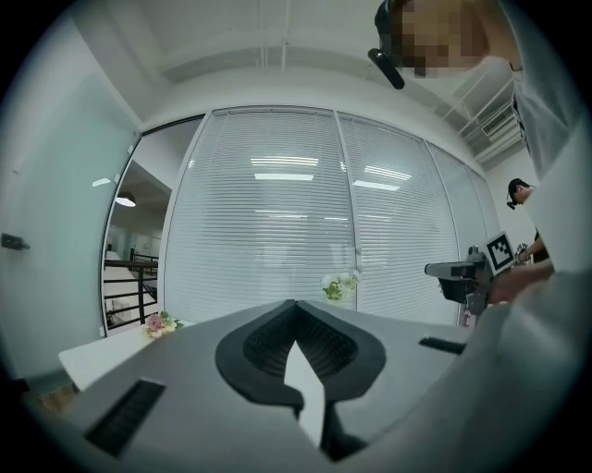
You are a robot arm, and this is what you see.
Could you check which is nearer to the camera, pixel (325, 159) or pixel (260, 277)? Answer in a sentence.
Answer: Comparing pixel (325, 159) and pixel (260, 277), the smaller distance from the camera belongs to pixel (260, 277).
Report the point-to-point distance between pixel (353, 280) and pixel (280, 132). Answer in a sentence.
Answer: The distance separating pixel (353, 280) and pixel (280, 132) is roughly 1.073 metres.
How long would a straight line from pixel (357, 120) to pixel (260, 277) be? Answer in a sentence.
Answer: The segment joining pixel (357, 120) and pixel (260, 277) has a length of 1.529 metres.
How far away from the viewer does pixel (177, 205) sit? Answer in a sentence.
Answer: From where the picture was taken, pixel (177, 205) is about 0.692 metres away.
